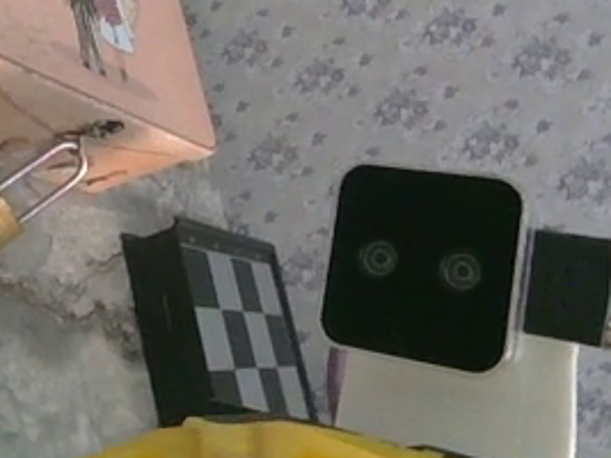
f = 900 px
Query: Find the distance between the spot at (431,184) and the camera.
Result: 19.9cm
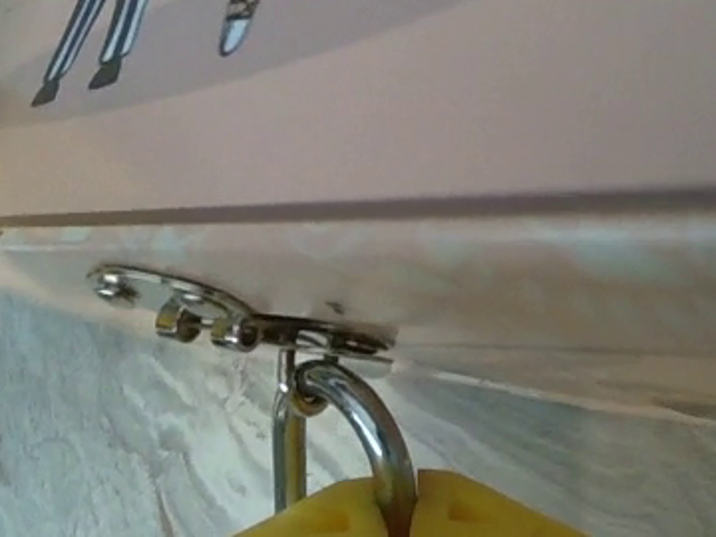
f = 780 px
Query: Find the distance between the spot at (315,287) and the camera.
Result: 7.1cm
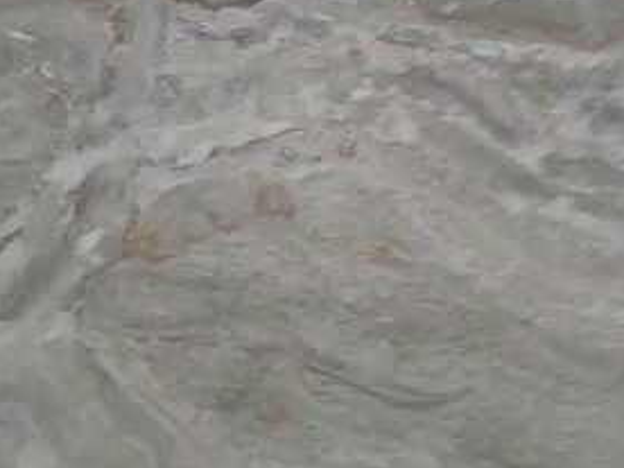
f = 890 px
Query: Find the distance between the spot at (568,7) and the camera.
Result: 35.0cm
